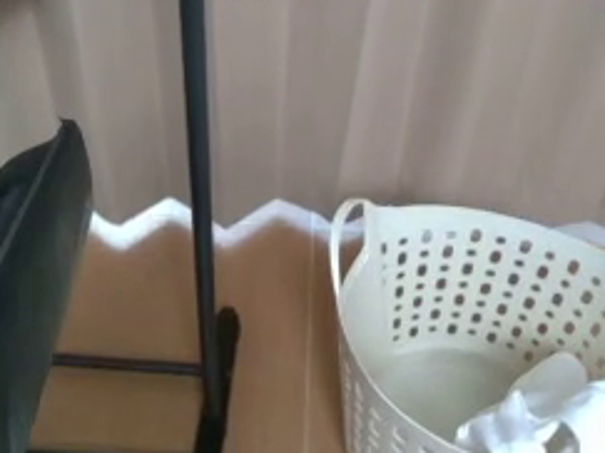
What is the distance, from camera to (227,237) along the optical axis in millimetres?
1517

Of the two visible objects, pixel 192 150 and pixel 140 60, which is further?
pixel 140 60

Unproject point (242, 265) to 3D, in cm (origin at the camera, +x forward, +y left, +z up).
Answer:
(147.9, 11.3, -7.1)

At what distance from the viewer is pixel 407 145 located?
1.425 metres

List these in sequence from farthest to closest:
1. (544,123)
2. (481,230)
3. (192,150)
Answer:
(544,123)
(481,230)
(192,150)

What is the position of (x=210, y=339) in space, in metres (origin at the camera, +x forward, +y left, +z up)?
(1.054, 0.122, -0.148)

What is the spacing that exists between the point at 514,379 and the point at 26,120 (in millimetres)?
907

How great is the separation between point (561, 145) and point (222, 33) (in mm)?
619

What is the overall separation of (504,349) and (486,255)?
0.639 ft

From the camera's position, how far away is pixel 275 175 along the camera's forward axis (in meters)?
1.484

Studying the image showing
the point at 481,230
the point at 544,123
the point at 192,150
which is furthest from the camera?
the point at 544,123

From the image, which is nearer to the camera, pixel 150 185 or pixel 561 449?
pixel 561 449

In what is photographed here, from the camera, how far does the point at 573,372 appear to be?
108.9 centimetres

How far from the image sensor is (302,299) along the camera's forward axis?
1.431 m

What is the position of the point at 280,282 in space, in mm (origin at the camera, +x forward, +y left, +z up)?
(1456, 44, -101)

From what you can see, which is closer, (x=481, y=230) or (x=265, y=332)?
(x=481, y=230)

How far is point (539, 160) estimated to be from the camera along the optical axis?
1418 mm

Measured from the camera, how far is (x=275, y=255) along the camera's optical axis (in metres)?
1.499

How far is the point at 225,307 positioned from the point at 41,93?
0.469 meters

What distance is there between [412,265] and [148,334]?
0.470 metres

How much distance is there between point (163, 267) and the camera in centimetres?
146.1

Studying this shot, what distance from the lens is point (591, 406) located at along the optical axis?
0.880 m

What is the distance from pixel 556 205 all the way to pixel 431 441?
2.493ft
